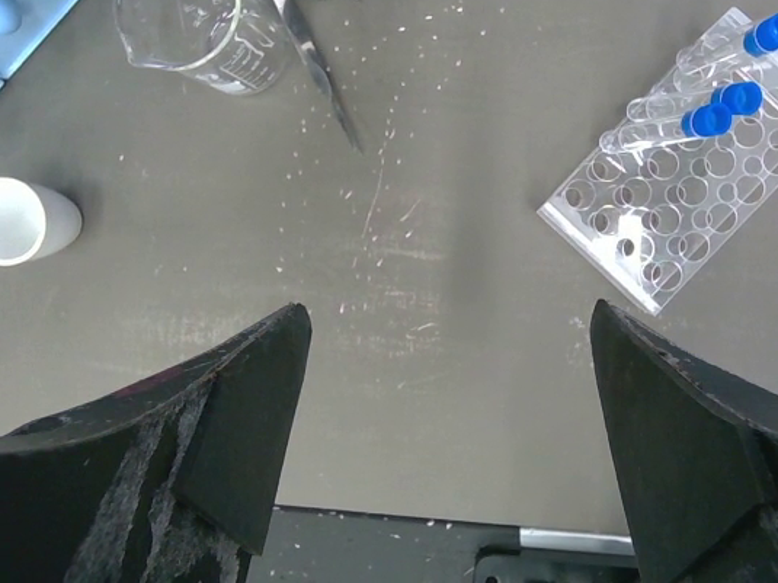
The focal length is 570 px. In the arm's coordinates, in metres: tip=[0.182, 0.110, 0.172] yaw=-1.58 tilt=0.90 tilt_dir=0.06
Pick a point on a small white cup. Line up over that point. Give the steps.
Small white cup: pixel (38, 220)
Spot straight below the gripper: (478, 285)
Offset right in the image: about -0.225 m
Offset up in the image: about 0.033 m
Image right, in the arm's axes = (cos(yaw), sin(yaw)) = (cos(-1.58), sin(-1.58)) = (-0.009, -1.000)
Image up, in the arm's axes = (-sin(yaw), cos(yaw)) = (1.000, -0.009)
Move = offset right * image right + offset up * image up = -0.225 * (-0.009, -1.000) + 0.033 * (1.000, -0.009) = (0.035, 0.225) m
New position = tip + move = (0.182, 0.110) + (0.035, 0.225) = (0.217, 0.335) m
Distance to move = sqrt(0.035^2 + 0.225^2) = 0.228 m
Lined up before moving (within 0.02 m)? 0.228 >= 0.02, so no
